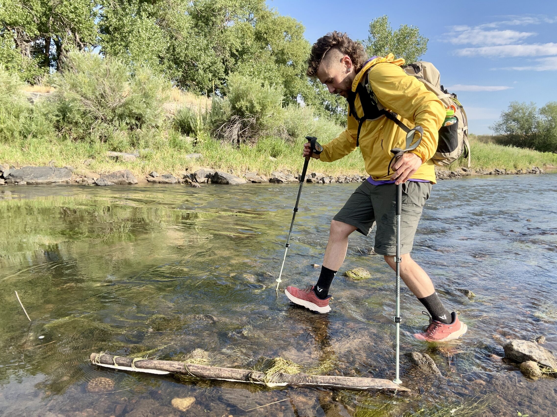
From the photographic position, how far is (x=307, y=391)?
2.48m

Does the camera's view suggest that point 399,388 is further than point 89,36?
No

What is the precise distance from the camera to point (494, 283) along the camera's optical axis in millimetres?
4718

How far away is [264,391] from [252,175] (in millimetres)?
15221

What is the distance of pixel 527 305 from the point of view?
4016mm

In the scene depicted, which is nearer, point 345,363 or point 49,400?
point 49,400

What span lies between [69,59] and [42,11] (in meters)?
12.2

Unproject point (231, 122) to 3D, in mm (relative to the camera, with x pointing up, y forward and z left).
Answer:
(4634, 20354, 2540)

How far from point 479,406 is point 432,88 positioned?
2.19 metres

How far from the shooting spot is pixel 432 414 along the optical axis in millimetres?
2257

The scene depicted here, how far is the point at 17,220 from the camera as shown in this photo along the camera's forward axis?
24.3ft

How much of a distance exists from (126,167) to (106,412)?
1450 cm

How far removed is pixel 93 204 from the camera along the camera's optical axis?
953cm

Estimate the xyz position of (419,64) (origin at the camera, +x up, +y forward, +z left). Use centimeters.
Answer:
(113, 292, -110)

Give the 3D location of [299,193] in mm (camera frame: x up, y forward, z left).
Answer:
(171, 4401, -250)

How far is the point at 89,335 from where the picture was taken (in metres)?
3.11

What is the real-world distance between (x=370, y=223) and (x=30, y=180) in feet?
43.9

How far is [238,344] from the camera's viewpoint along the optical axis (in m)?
3.04

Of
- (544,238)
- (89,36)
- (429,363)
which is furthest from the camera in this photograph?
(89,36)

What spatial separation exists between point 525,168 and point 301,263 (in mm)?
37955

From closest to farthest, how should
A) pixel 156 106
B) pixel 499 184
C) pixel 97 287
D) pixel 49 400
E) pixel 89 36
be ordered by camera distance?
1. pixel 49 400
2. pixel 97 287
3. pixel 156 106
4. pixel 499 184
5. pixel 89 36

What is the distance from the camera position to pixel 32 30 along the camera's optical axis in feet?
88.1

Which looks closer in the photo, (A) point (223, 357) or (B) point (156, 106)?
(A) point (223, 357)
